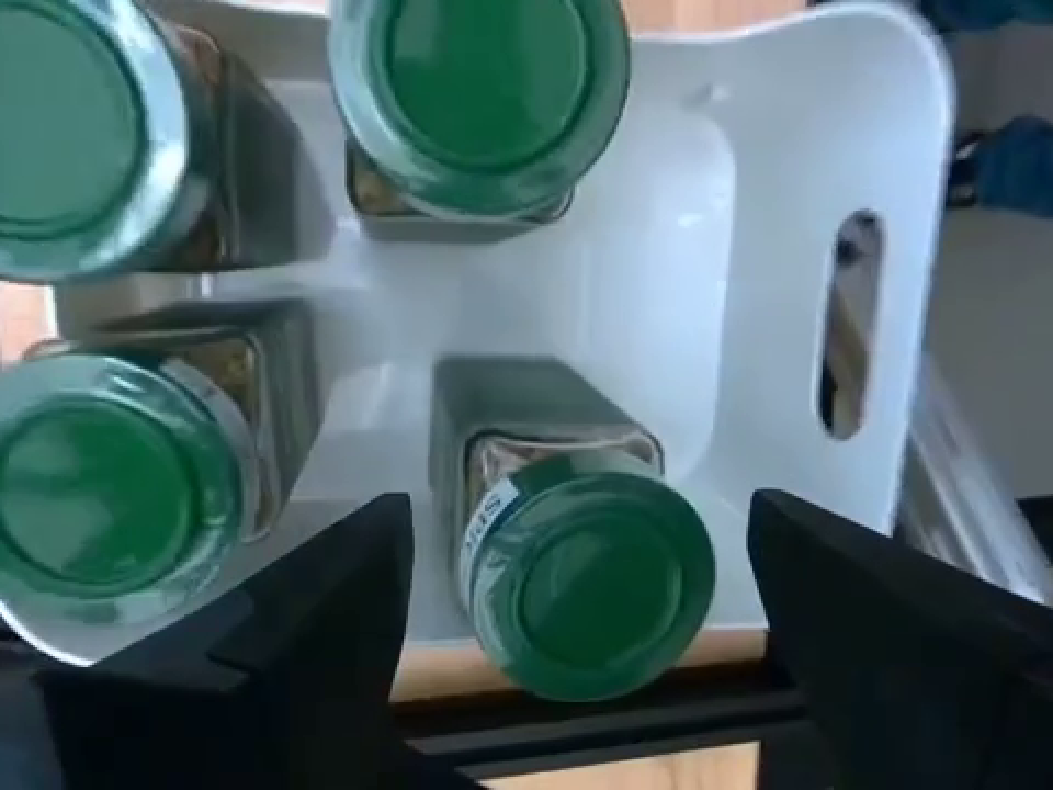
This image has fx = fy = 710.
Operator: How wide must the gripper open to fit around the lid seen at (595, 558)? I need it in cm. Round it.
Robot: I'd put it at 4 centimeters.
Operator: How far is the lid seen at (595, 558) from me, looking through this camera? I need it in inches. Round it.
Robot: About 4 inches from the camera.
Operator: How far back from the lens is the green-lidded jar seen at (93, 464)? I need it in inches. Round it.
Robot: I'd estimate 4 inches.
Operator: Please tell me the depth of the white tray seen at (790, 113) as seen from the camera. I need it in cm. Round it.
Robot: Around 18 centimeters.
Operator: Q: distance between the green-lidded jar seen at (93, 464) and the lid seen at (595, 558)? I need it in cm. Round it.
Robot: 8 centimeters
